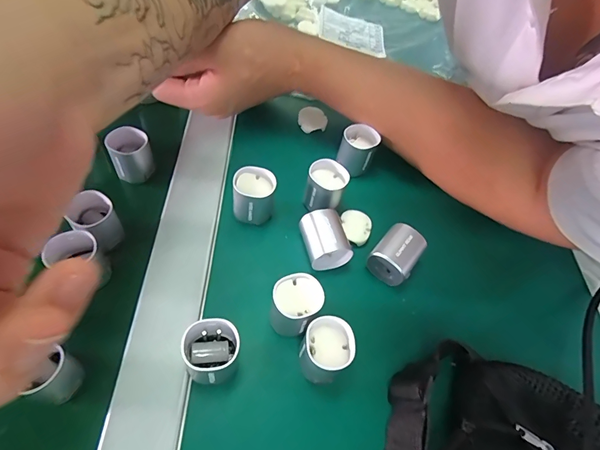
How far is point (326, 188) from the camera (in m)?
0.288
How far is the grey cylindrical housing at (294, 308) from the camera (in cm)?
24.7
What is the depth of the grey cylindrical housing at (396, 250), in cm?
28.3
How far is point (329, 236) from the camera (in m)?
0.268
